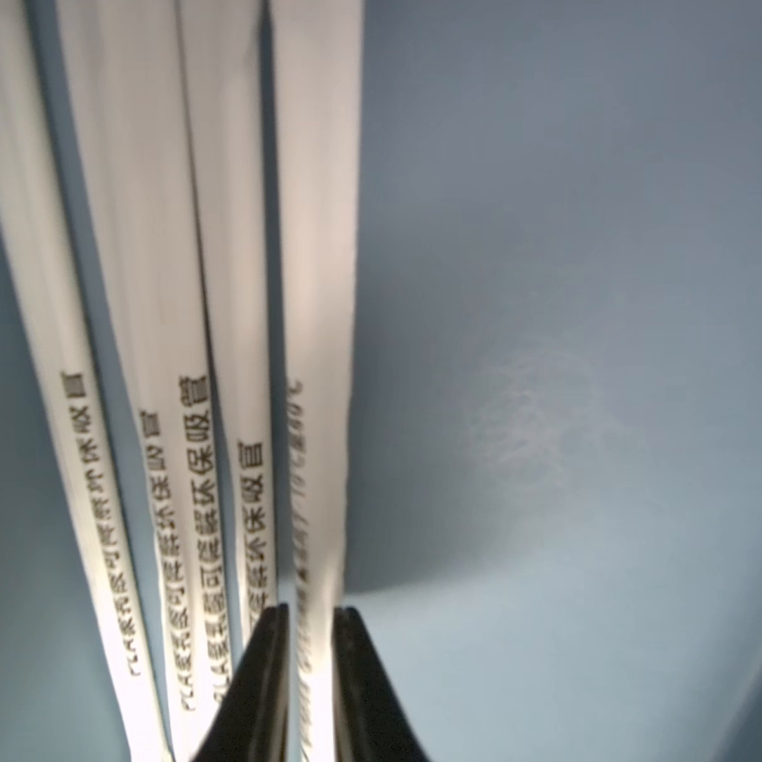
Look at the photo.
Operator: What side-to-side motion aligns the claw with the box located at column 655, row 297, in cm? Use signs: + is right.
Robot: 5.4
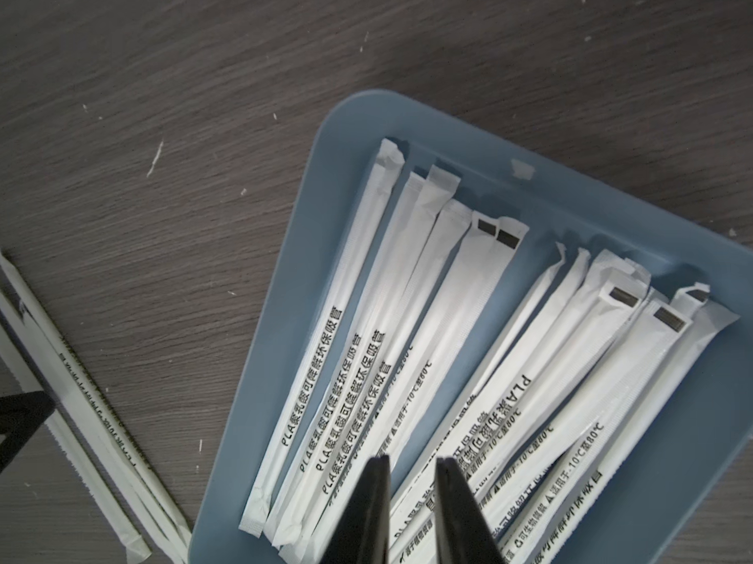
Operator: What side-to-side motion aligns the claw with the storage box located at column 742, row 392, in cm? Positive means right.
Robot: 11.9
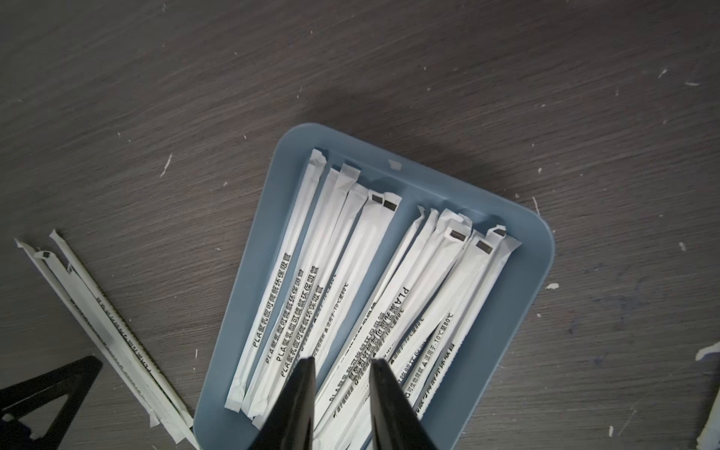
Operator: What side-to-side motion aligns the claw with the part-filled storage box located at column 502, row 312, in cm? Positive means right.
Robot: 10.5
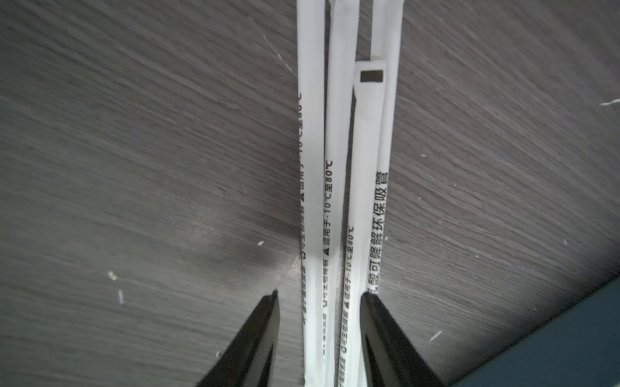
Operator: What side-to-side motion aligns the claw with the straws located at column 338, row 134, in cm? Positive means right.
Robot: 1.1
